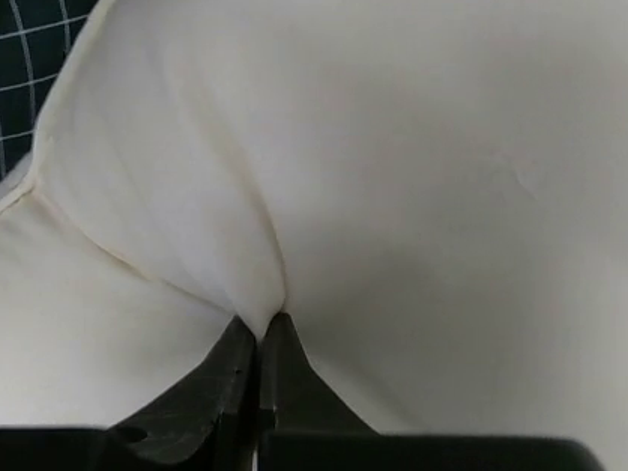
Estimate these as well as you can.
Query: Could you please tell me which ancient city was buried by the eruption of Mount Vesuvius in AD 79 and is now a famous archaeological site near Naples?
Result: Pompeii
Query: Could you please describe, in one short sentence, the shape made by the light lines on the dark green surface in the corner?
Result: The light lines form a grid of squares.
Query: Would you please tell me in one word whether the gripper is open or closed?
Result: Closed
Query: What distance is the pillow located at (422, 121) from the camera at?
Result: 158 millimetres
Query: Which is closer to where the photo was taken from, the point at (257, 86) or the point at (311, 411)?
Result: The point at (311, 411)
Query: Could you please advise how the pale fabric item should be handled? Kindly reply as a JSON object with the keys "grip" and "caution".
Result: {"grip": "pinch a fold of the fabric firmly but gently", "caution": "avoid pulling hard enough to tear the cloth or strain the seam"}
Query: What's the z-distance of the point at (331, 166) from the camera?
Result: 162 millimetres
